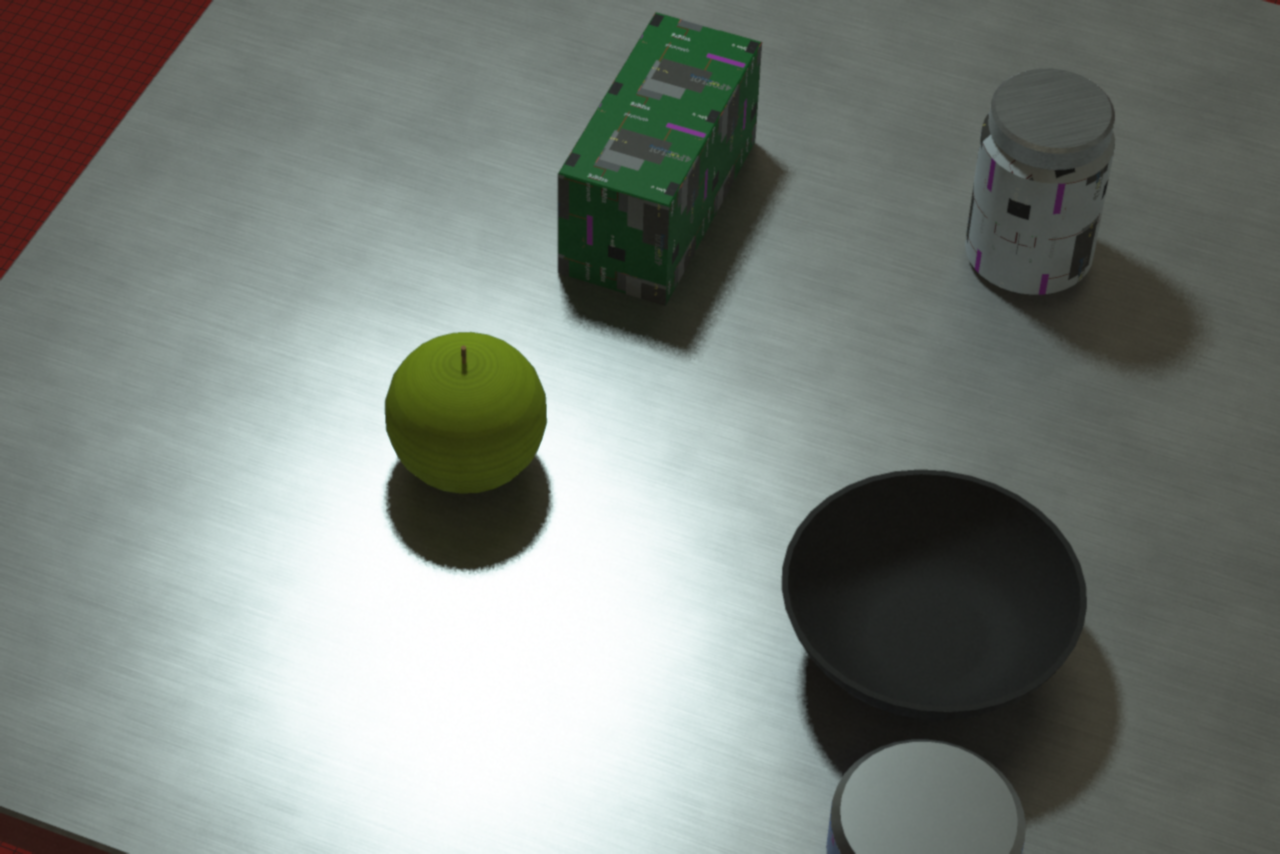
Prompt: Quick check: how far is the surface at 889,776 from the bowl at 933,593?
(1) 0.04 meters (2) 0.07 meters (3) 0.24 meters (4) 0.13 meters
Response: 4

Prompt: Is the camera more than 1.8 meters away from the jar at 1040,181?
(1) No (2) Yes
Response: 1

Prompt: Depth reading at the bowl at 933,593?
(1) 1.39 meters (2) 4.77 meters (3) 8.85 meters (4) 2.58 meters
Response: 1

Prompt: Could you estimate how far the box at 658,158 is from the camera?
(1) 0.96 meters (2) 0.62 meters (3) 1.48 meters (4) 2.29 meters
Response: 3

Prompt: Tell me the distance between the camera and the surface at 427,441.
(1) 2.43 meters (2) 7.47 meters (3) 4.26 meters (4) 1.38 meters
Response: 4

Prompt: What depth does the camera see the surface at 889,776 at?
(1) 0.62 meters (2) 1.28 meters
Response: 2

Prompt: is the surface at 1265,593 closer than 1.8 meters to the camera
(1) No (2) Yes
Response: 2

